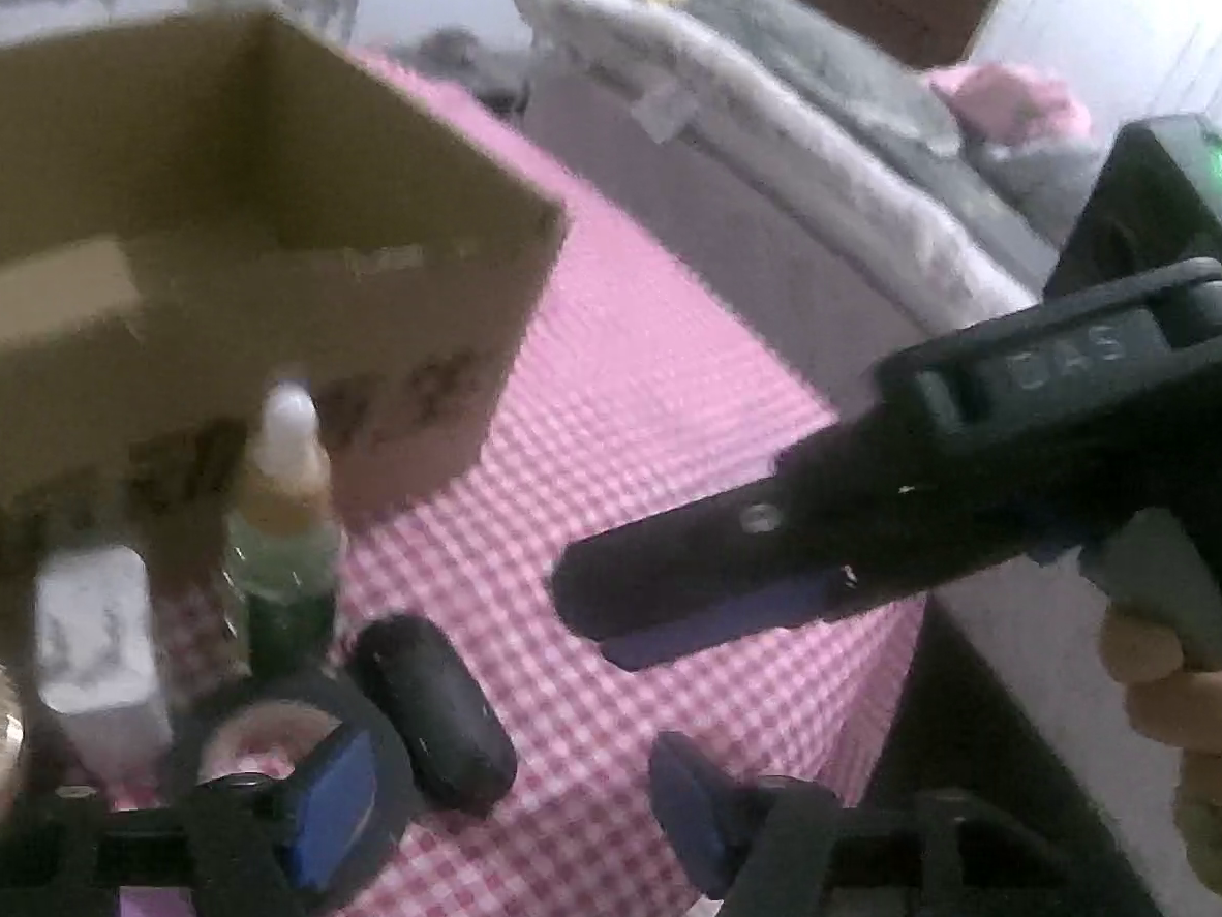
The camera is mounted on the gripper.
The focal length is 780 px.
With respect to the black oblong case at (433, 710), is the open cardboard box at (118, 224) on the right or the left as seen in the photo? left
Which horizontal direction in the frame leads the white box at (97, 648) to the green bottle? right
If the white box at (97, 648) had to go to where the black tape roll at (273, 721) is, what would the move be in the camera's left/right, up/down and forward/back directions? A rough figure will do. right 3 cm, down 2 cm, forward 4 cm
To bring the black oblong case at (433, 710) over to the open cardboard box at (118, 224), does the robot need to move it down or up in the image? up
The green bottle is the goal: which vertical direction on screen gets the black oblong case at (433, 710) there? up
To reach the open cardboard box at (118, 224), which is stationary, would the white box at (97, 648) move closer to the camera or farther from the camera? farther
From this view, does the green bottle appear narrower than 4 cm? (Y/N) Y
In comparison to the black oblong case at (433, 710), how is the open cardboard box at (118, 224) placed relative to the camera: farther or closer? farther
